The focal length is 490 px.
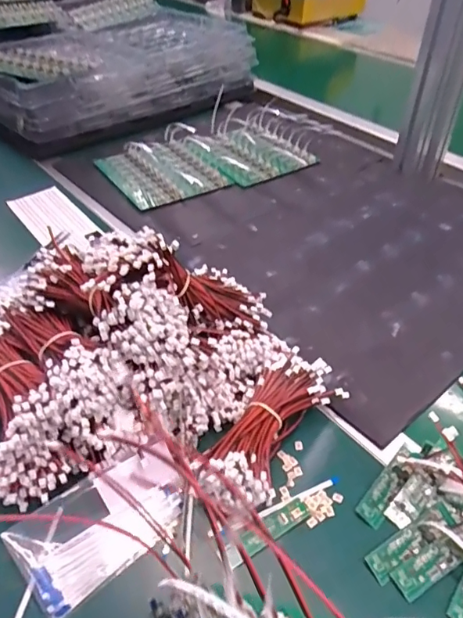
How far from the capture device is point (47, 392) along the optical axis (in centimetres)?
40.3

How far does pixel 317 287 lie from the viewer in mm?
621

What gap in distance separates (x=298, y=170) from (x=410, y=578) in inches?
24.58

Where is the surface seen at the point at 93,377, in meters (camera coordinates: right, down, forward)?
(-0.113, 0.056, 0.401)

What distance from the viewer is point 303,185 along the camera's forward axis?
0.805 meters

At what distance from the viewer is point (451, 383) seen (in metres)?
0.517

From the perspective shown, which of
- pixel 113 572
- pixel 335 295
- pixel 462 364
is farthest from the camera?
pixel 335 295

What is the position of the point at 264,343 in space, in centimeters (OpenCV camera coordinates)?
(3.4, 3.5, 50.1)

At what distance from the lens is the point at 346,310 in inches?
23.53

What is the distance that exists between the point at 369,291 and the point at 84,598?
1.481ft

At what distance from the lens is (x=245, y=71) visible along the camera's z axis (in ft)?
3.491

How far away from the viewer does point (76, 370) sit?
0.406 meters

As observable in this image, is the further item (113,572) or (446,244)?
(446,244)

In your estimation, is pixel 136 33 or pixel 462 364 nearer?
pixel 462 364

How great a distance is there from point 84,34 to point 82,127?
273 mm

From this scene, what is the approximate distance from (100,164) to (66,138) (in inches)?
3.87

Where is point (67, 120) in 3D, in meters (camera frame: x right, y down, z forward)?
(-0.285, -0.329, 0.849)

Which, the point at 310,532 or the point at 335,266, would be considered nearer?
the point at 310,532

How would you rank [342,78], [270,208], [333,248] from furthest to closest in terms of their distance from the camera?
[342,78] → [270,208] → [333,248]

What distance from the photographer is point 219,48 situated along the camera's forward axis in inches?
40.10

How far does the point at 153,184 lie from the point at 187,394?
1.539ft

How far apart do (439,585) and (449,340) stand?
0.271m

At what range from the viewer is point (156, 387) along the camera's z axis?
1.324ft
